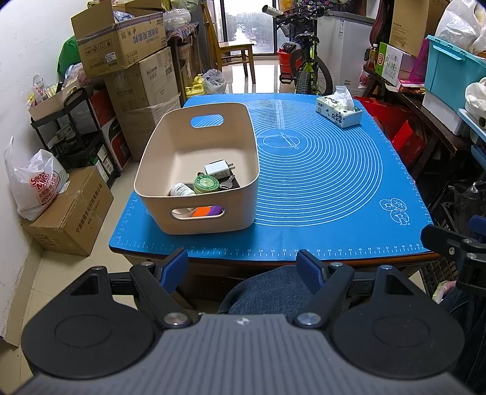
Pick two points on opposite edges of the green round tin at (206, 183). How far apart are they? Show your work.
Physical span ≈ 5.1 cm
Edge pixels: (193, 183), (219, 183)
Apparent span = 219 - 193 = 26 px
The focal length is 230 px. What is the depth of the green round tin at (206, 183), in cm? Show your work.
Depth = focal length * physical span / apparent span = 230 * 5.1 / 26 = 45.1 cm
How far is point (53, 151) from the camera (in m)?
0.91
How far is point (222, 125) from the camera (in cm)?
54.4
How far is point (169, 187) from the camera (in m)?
0.48
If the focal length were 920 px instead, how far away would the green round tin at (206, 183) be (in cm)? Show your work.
Depth = focal length * physical span / apparent span = 920 * 5.1 / 26 = 180.5 cm
